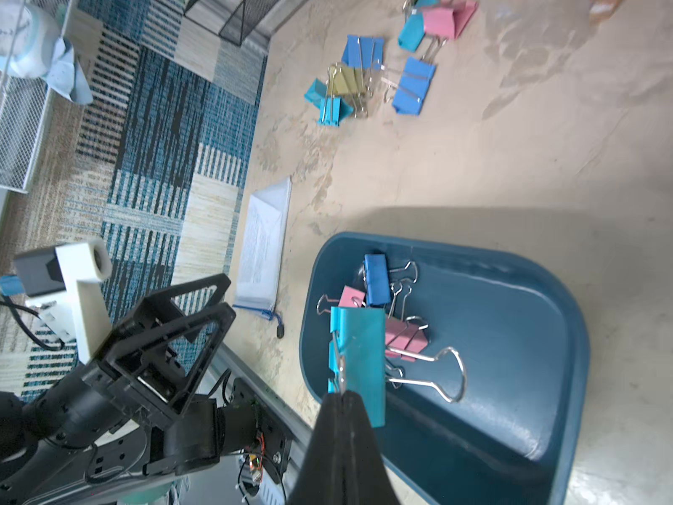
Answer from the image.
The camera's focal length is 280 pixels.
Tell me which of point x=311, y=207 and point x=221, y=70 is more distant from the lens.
Point x=221, y=70.
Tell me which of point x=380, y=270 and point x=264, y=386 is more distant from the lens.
Point x=264, y=386.
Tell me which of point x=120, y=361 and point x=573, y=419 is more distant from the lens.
Point x=120, y=361.
